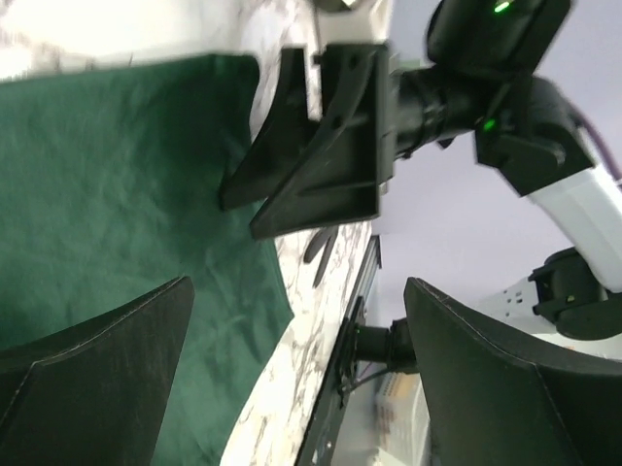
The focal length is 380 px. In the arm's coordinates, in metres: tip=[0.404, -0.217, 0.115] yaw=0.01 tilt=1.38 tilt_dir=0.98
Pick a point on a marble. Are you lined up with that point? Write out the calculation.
Marble: at (59, 36)
Where the gripper would land if lowered straight down: (113, 282)
Gap right in the picture ≈ -0.034 m
Gap up in the picture ≈ 0.100 m
Picture right, in the arm's axes = (cos(yaw), sin(yaw)) = (cos(0.01), sin(0.01)) = (1.000, 0.010)
Picture up, in the arm's axes = (-sin(yaw), cos(yaw)) = (-0.010, 1.000)
Move = gap right · picture right + gap up · picture up = -0.034 · (1.000, 0.010) + 0.100 · (-0.010, 1.000) = (-0.035, 0.100) m
New position = tip + move = (0.404, -0.217) + (-0.035, 0.100) = (0.369, -0.117) m
Distance to move = √((-0.035)² + 0.100²) = 0.106 m
Lined up (within 0.02 m)? 0.106 ≥ 0.02, so no
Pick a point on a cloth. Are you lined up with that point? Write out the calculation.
Cloth: at (115, 155)
Where the gripper would land if lowered straight down: (113, 282)
Gap right in the picture ≈ -0.003 m
Gap up in the picture ≈ 0.060 m
Picture right, in the arm's axes = (cos(yaw), sin(yaw)) = (cos(0.01), sin(0.01)) = (1.000, 0.010)
Picture up, in the arm's axes = (-sin(yaw), cos(yaw)) = (-0.010, 1.000)
Move = gap right · picture right + gap up · picture up = -0.003 · (1.000, 0.010) + 0.060 · (-0.010, 1.000) = (-0.004, 0.060) m
New position = tip + move = (0.404, -0.217) + (-0.004, 0.060) = (0.400, -0.157) m
Distance to move = √((-0.004)² + 0.060²) = 0.060 m
Lined up (within 0.02 m)? 0.060 ≥ 0.02, so no
